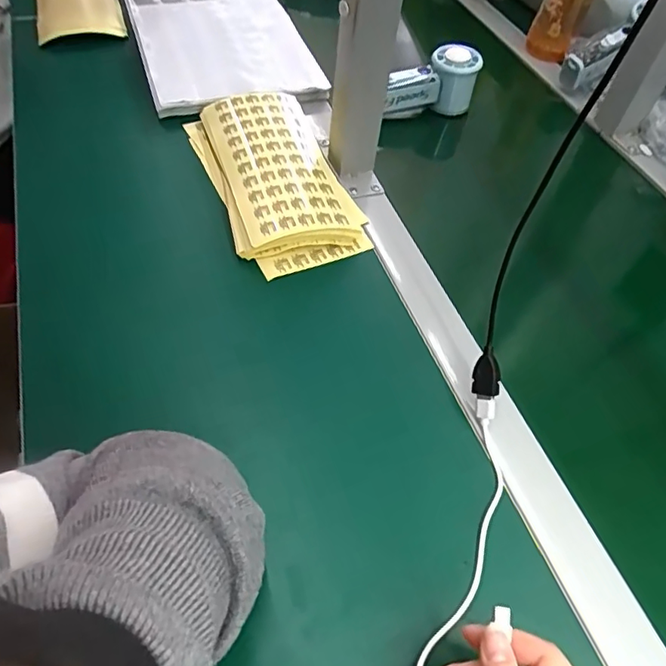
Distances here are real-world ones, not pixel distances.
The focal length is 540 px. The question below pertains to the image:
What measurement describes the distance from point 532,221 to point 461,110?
0.826 ft

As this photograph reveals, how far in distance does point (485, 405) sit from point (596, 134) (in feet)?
1.50

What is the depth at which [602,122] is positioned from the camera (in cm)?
62.8

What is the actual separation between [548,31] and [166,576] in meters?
0.77

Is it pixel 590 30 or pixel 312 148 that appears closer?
pixel 312 148

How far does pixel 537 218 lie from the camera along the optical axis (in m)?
0.81

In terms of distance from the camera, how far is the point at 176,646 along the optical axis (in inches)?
6.01

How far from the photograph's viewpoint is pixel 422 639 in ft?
0.99

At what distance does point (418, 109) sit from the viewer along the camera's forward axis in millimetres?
628

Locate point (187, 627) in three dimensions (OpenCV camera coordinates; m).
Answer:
(-0.044, 0.089, 0.163)

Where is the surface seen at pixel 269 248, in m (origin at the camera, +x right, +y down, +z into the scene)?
(-0.056, -0.073, 0.466)

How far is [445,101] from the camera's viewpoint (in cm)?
62.2

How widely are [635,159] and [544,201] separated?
0.17m

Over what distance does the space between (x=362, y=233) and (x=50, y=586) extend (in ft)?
1.28

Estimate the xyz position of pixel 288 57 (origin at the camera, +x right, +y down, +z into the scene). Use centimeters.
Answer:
(-7.2, -44.3, 85.9)

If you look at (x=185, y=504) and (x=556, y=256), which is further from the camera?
(x=556, y=256)

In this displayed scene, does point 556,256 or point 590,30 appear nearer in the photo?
point 590,30

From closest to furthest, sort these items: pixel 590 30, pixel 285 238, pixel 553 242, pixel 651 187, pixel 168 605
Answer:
pixel 168 605 → pixel 285 238 → pixel 651 187 → pixel 590 30 → pixel 553 242

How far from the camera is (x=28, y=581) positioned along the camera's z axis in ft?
0.49

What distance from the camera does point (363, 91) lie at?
475 millimetres

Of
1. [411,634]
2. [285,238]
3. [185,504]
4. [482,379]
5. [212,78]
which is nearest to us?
[185,504]

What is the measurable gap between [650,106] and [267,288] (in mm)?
490

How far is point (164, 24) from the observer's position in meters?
0.75
